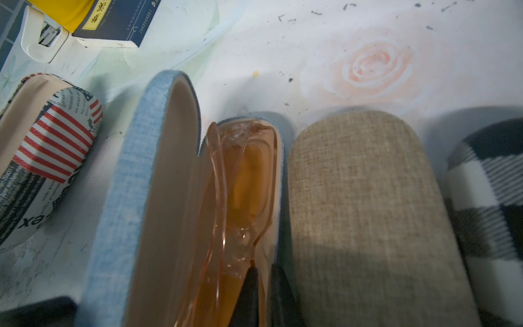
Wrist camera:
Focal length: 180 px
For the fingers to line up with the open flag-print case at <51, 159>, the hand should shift 0.181 m to the left.
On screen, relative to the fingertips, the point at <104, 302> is lower.
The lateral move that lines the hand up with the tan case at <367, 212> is 0.043 m to the right.
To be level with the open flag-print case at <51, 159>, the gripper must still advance 0.079 m.
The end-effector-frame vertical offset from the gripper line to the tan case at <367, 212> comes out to 0.039 m up.
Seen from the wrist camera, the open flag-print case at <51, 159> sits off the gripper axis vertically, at 0.024 m up.
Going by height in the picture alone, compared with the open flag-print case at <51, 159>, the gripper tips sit lower.
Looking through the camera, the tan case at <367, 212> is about 0.076 m away.
